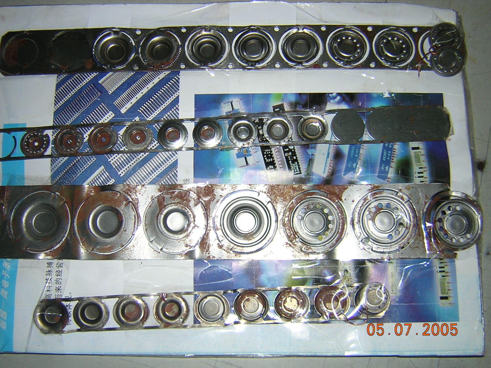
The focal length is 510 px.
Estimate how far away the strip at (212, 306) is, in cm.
28.8
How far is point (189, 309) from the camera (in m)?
0.28
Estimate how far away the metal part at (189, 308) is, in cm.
28.8
